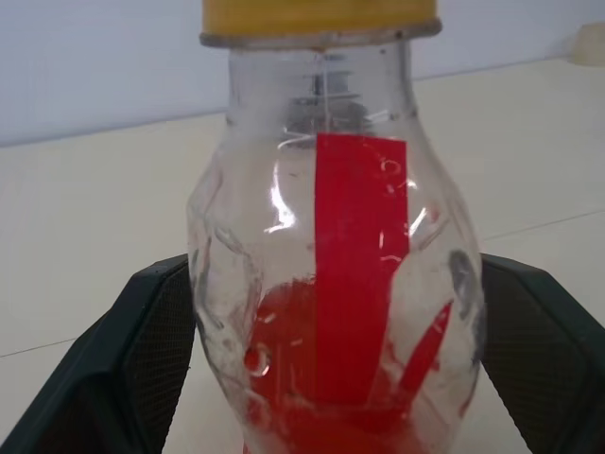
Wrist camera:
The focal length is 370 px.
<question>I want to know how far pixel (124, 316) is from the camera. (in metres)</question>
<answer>0.064</answer>
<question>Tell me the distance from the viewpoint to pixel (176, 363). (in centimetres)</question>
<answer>7.6</answer>
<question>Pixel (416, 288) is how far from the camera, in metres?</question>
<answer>0.070</answer>
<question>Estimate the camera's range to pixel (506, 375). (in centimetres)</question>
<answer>7.5</answer>
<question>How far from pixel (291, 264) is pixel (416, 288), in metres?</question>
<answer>0.024</answer>
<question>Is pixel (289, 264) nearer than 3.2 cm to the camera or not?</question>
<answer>no</answer>
